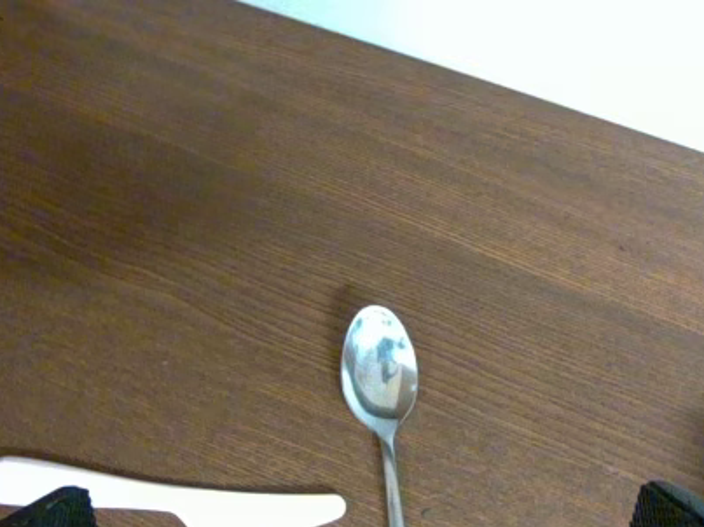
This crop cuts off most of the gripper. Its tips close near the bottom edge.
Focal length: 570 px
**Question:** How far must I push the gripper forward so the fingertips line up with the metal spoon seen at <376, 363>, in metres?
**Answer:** approx. 0.183 m

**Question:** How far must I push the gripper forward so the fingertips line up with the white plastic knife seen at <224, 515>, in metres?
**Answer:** approx. 0.132 m

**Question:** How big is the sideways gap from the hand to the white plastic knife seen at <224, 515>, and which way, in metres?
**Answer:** left: 0.069 m

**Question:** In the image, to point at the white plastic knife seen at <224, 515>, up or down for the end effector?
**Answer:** down

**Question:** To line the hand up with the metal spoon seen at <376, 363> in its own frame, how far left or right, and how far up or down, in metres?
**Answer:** right: 0.004 m, down: 0.080 m

